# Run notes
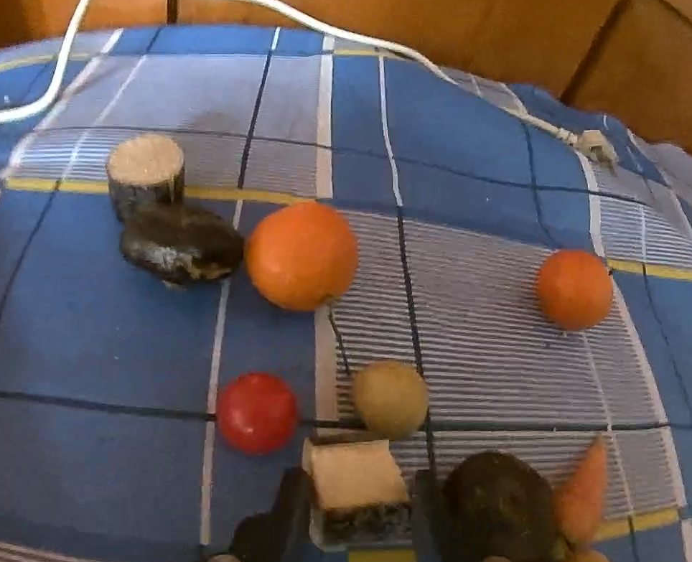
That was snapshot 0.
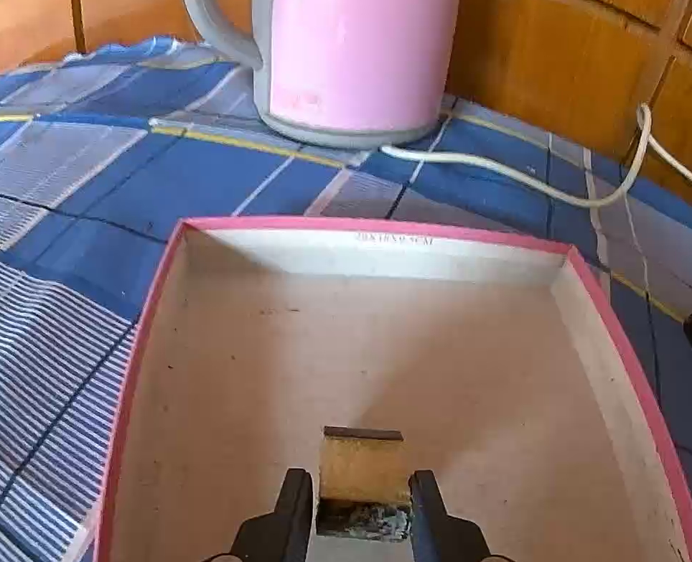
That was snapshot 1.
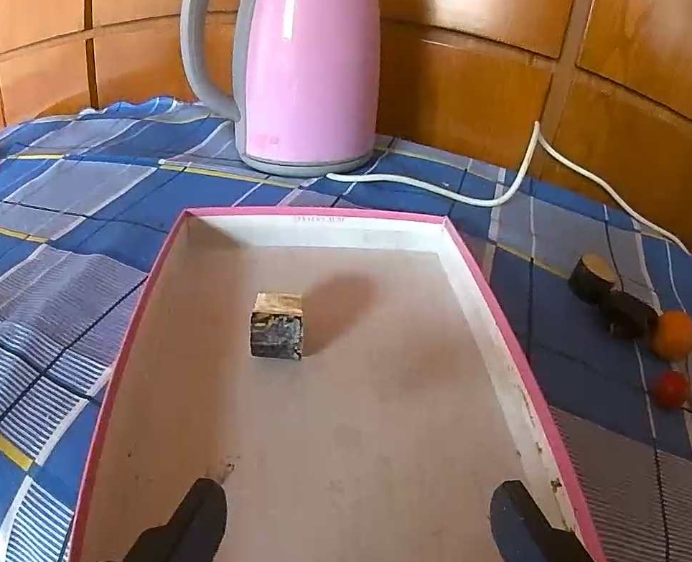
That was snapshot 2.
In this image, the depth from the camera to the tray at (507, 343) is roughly 211 mm.
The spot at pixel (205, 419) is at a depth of 187 mm.
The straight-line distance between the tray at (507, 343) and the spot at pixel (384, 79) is 438 mm.
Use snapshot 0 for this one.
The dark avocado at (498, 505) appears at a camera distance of 114 mm.
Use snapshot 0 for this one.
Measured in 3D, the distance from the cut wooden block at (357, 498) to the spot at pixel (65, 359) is 113 mm.
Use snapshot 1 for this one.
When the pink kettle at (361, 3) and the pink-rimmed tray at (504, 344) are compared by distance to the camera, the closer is the pink-rimmed tray.
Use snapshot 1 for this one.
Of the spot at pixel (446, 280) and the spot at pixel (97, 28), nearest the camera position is the spot at pixel (446, 280).
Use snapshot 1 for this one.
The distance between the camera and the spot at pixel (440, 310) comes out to 193 mm.
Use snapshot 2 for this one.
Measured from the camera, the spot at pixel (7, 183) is 433 mm away.
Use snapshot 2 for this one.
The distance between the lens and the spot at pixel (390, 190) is 408 mm.
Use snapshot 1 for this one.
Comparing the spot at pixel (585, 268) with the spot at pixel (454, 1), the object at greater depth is the spot at pixel (454, 1).
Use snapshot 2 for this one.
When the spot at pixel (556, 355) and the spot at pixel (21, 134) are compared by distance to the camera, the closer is the spot at pixel (556, 355).
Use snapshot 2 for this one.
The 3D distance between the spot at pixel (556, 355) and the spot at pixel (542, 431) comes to 99 mm.
